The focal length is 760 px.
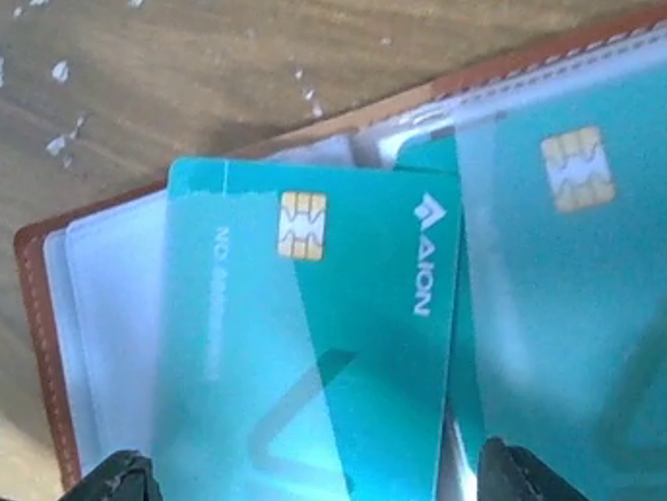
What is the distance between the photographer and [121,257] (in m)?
0.148

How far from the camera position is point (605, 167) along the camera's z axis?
0.110 meters

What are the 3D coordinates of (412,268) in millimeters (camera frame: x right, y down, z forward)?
(12, 3, 119)

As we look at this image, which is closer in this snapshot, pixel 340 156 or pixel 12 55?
pixel 340 156

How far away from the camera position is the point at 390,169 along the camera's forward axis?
12.1 centimetres

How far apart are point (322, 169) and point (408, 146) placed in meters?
0.014

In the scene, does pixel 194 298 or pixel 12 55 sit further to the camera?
pixel 12 55

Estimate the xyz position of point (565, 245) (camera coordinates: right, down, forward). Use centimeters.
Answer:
(3.4, -0.1, 11.2)

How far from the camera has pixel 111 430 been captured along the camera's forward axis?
0.150m

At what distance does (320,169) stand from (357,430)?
4.3 centimetres

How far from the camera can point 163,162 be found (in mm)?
153

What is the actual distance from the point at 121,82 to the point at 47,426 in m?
0.079

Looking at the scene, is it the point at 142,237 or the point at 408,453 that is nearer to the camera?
the point at 408,453

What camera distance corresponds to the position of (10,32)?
0.558 ft

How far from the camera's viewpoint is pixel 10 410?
0.577 feet

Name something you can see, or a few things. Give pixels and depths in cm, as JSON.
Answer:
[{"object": "thin teal credit card", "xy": [303, 402], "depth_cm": 12.8}]

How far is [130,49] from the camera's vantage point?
0.155 metres
